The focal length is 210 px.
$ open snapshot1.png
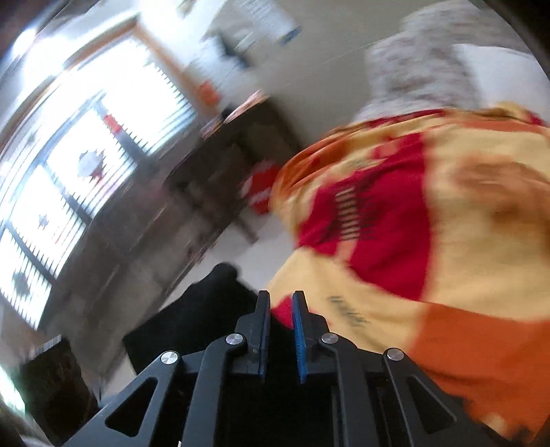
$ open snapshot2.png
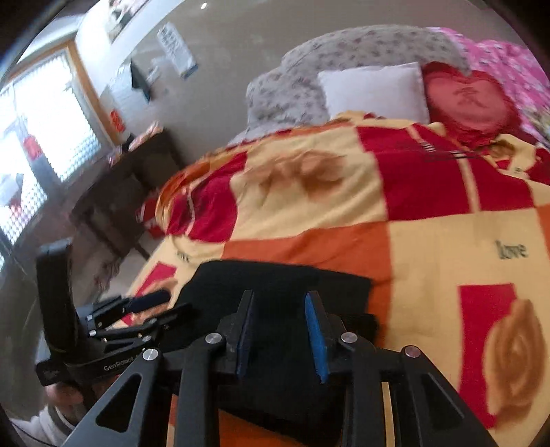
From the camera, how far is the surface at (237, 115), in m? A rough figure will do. 1.2 m
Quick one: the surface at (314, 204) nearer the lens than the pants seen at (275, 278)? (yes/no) no
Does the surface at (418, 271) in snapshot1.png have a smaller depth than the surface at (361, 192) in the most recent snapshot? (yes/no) yes
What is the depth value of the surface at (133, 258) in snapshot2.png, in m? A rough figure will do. 1.7 m
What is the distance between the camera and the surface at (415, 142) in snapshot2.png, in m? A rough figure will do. 0.3 m
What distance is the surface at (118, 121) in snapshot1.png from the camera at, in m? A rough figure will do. 1.4 m
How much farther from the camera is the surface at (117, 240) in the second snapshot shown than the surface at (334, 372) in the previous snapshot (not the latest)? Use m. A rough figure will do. 1.8 m
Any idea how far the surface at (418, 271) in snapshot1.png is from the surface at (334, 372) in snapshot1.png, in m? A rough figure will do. 0.2 m
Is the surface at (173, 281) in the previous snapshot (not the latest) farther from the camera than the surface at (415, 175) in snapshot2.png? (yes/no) yes
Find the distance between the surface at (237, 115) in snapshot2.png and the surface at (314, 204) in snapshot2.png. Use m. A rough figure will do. 1.3 m
